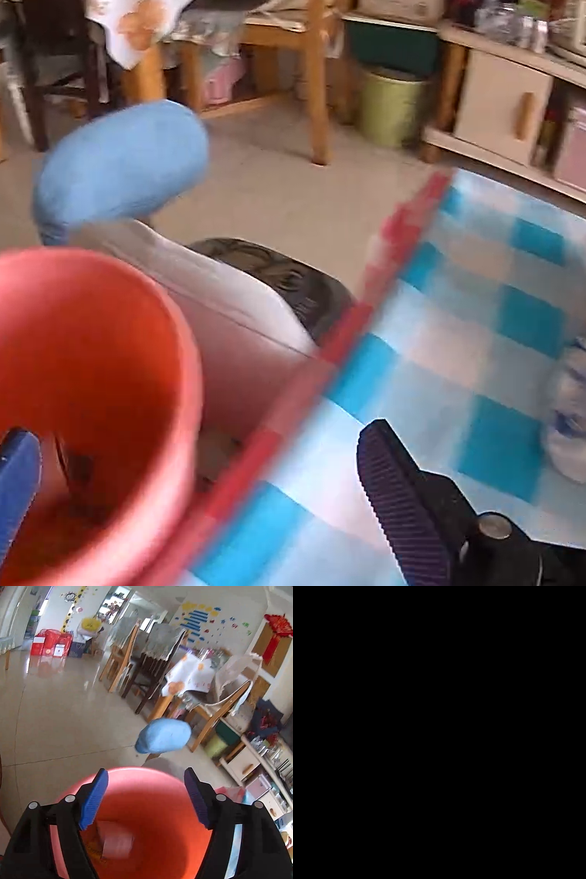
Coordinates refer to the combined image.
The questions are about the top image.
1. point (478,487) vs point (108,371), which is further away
point (108,371)
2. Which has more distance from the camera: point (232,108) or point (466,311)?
point (232,108)
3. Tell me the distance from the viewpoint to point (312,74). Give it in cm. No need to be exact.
120
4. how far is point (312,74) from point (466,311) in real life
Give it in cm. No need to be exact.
107
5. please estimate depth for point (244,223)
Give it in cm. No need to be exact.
118
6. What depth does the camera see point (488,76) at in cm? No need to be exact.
117
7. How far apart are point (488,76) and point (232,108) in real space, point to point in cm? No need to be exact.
92
